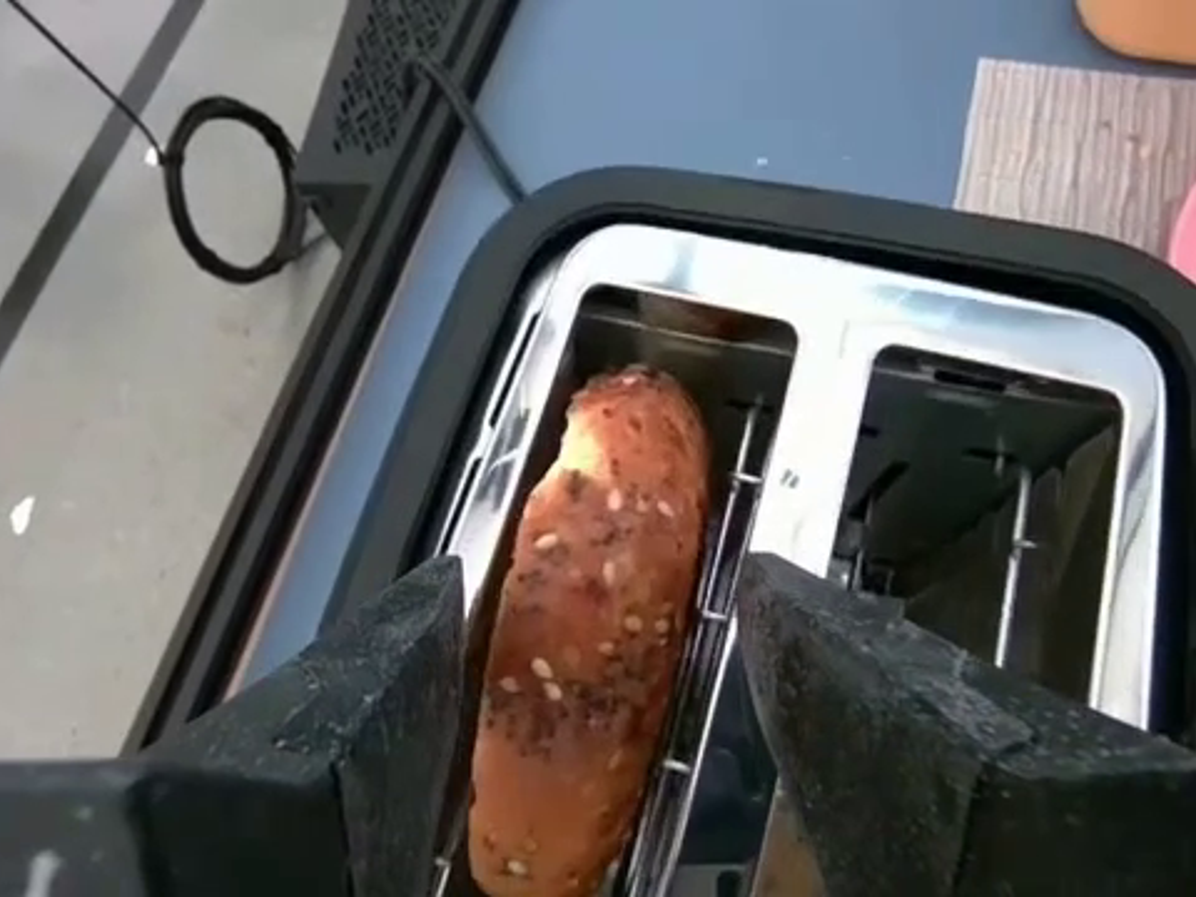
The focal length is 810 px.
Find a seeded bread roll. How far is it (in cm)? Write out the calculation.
Pixel: (589, 611)
Endpoints: (497, 615), (679, 657)
Apparent span = sqrt((679 - 497)^2 + (657 - 615)^2) = 187 px
Real span: about 2.5 cm
Depth = focal length * real span / apparent span = 810 * 2.5 / 187 = 10.8 cm
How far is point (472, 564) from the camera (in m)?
0.114
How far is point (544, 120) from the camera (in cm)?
36.5
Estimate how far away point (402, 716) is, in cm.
7.2
